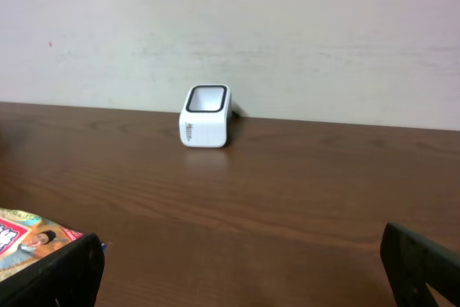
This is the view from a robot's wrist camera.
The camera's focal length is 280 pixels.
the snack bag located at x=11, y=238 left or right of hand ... left
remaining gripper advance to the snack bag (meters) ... 0.155
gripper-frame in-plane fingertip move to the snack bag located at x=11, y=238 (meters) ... 0.241 left; 0.135 down
